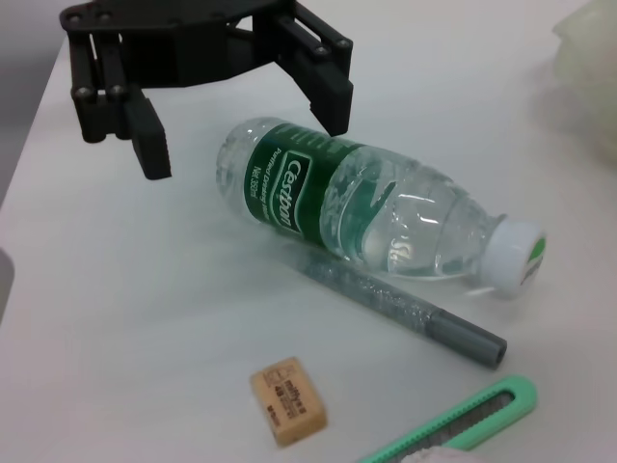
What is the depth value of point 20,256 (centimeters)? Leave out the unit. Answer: 35.9
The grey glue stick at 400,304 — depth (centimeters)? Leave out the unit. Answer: 27.2
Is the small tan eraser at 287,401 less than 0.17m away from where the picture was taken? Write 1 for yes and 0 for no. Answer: 0
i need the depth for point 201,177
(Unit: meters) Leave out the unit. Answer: 0.402
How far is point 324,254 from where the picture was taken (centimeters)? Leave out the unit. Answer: 30.6
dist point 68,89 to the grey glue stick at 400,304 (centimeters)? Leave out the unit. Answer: 42.1
